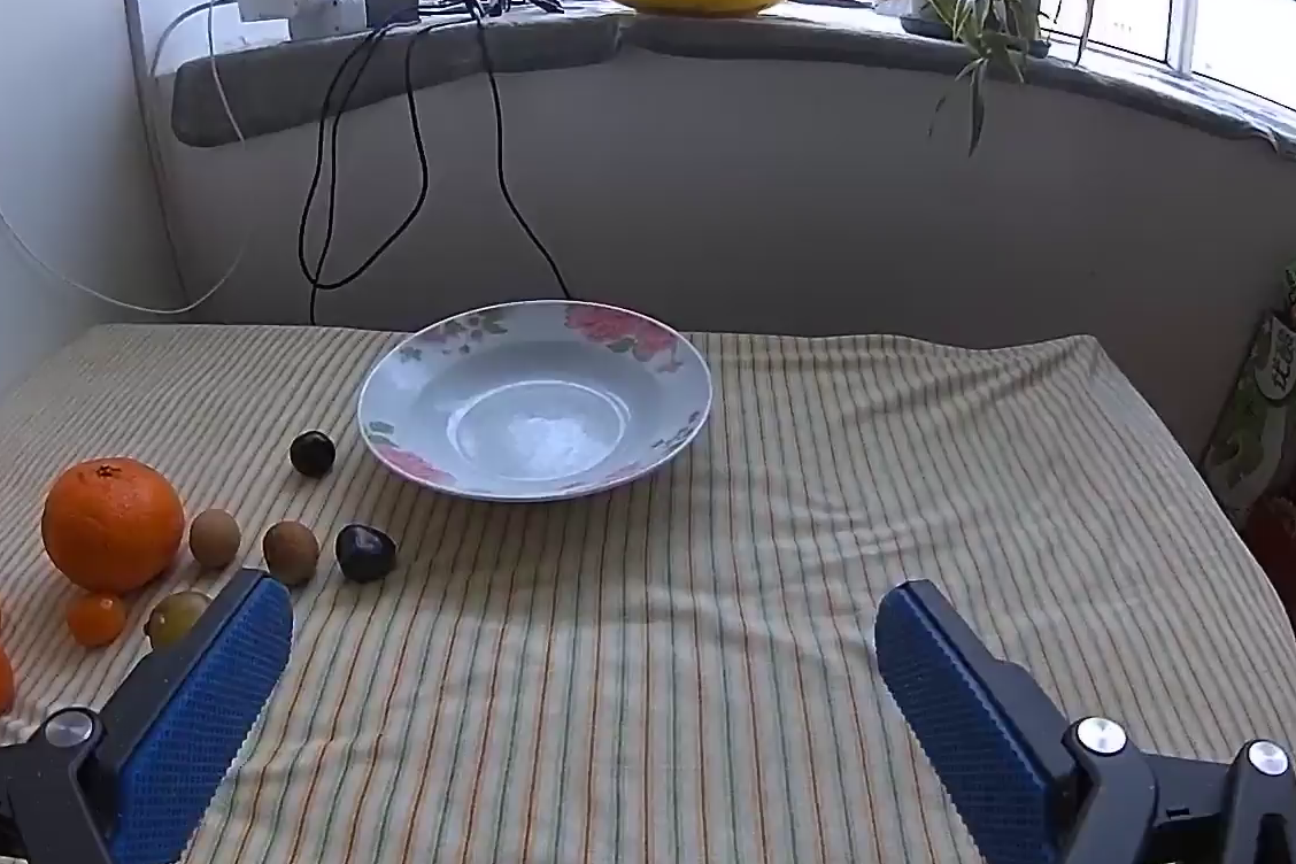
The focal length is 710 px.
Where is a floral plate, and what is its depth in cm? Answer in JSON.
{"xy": [518, 398], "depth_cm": 39.4}
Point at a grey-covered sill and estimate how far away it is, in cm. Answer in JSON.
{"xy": [276, 86], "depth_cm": 53.9}
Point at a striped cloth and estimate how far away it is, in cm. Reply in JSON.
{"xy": [583, 833], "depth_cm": 19.0}
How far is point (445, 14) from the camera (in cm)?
58.6
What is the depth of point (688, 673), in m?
0.243
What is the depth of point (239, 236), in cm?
61.1
